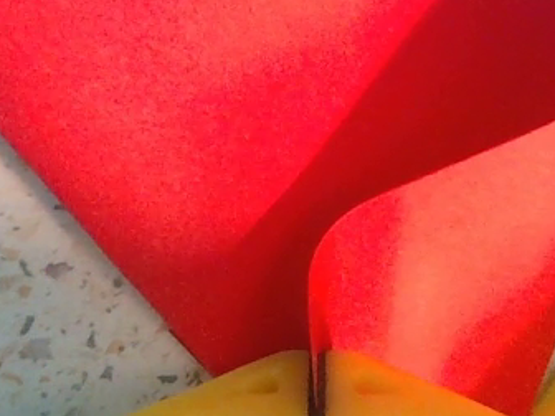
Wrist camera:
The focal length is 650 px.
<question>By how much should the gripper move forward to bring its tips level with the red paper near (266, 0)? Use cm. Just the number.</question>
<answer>1.4</answer>
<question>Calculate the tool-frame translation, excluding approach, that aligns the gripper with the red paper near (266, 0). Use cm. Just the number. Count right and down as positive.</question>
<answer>-0.7, -5.2</answer>
